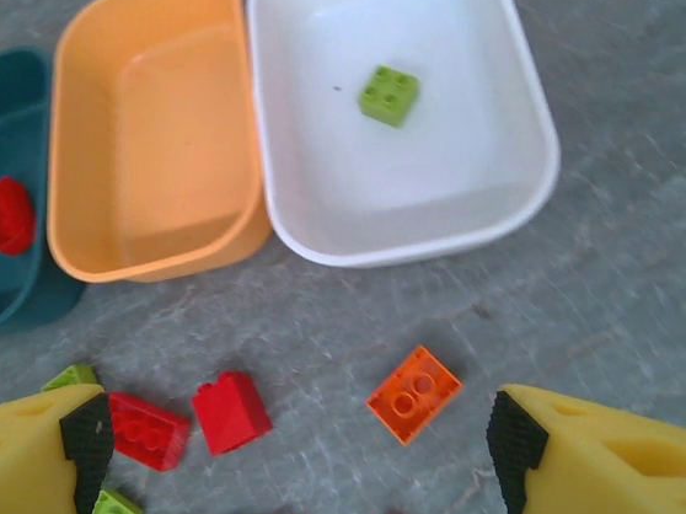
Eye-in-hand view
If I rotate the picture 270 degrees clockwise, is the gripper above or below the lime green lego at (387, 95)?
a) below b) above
a) below
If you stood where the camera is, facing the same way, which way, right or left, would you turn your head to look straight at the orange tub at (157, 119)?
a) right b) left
b) left
